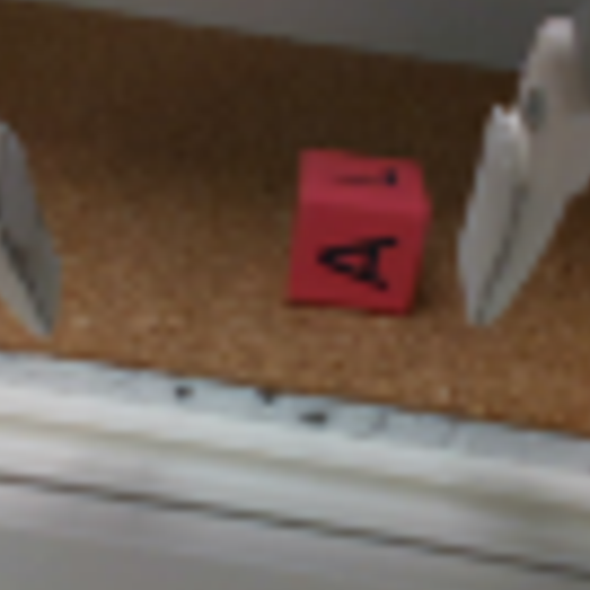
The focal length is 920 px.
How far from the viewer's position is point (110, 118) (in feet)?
1.179

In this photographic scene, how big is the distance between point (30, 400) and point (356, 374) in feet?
0.269

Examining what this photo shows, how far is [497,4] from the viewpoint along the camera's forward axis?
1.556ft

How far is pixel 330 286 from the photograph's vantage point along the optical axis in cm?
25.6

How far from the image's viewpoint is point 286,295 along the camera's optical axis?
0.262m

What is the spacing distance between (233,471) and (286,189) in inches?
5.27

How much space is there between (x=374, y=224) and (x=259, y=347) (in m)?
0.045

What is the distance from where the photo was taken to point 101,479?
0.694 ft

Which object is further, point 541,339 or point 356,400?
point 541,339

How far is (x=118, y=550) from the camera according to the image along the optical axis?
20.3 cm

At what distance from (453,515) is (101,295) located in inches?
4.35

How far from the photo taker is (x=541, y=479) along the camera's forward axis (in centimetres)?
23.0

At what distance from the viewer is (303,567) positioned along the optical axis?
20.1 centimetres

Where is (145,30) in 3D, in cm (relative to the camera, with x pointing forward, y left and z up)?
(46.0, 7.4, 13.2)

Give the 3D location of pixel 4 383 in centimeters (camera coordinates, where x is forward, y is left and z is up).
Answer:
(23.5, 7.3, -2.2)

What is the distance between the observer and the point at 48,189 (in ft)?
0.996

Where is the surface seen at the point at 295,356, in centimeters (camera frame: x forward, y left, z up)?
(24.1, 0.0, -1.6)

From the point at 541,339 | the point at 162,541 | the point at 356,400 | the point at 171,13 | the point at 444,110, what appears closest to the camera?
the point at 162,541

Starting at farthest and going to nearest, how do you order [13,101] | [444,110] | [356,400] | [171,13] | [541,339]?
[171,13] → [444,110] → [13,101] → [541,339] → [356,400]

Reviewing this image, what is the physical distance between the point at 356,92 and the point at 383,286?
0.189 meters

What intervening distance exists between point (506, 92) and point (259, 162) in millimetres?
162

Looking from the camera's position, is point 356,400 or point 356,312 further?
point 356,312

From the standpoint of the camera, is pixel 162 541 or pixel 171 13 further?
pixel 171 13
